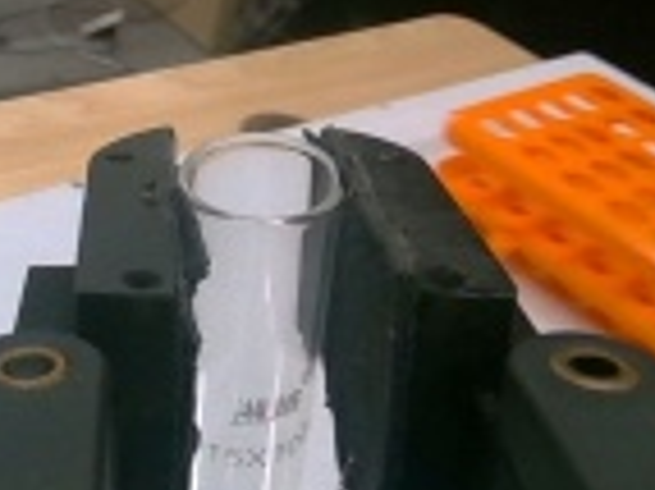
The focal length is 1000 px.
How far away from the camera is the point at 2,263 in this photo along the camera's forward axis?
0.375 meters

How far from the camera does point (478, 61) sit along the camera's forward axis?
68.9cm

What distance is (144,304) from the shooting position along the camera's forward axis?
0.079 metres

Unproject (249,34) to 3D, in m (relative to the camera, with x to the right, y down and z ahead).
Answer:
(-0.165, -0.435, 2.044)

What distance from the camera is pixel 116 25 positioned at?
2018 mm

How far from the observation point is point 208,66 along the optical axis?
1.939 ft

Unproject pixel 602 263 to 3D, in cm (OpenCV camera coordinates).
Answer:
(11.3, 0.7, 45.1)

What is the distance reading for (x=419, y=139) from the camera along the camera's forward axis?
53.5 centimetres

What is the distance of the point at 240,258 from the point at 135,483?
2.3 centimetres

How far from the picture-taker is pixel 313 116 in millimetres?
571

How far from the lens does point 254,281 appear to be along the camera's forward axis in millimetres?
96

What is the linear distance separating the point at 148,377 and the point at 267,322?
19mm

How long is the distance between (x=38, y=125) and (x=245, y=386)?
0.423 metres

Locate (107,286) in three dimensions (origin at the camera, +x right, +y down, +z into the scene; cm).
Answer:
(-1.8, 0.3, 7.9)

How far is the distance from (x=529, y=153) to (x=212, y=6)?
1625mm

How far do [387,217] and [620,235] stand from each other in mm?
346

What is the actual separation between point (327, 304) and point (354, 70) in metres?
0.544

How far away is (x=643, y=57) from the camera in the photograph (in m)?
1.318
